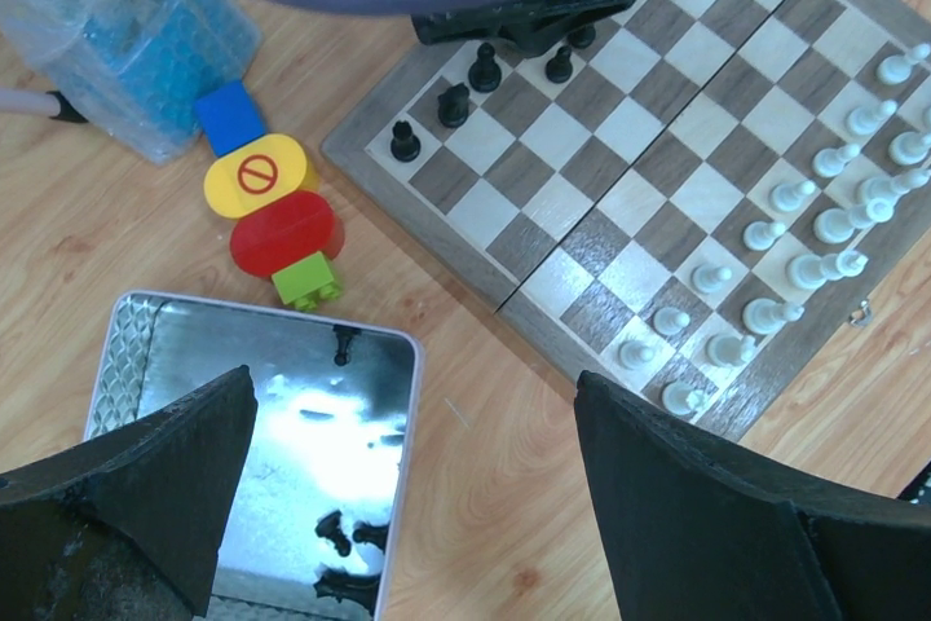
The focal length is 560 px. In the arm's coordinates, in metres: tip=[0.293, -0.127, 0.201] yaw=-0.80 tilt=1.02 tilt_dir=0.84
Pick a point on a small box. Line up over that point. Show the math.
Small box: pixel (120, 349)
Spot straight below the gripper: (447, 384)
Offset right in the image ≈ -0.183 m
Offset up in the image ≈ 0.016 m
Image right, in the arm's axes = (cos(yaw), sin(yaw)) = (cos(-0.80), sin(-0.80)) = (0.697, -0.717)
Image up, in the arm's axes = (-sin(yaw), cos(yaw)) = (0.717, 0.697)
Move = offset right × image right + offset up × image up = -0.183 × (0.697, -0.717) + 0.016 × (0.717, 0.697) = (-0.116, 0.142) m
Goal = tip + move = (0.293, -0.127) + (-0.116, 0.142) = (0.177, 0.015) m
Length of the move = √((-0.116)² + 0.142²) = 0.183 m
Lined up before moving (within 0.02 m)? 0.183 ≥ 0.02, so no
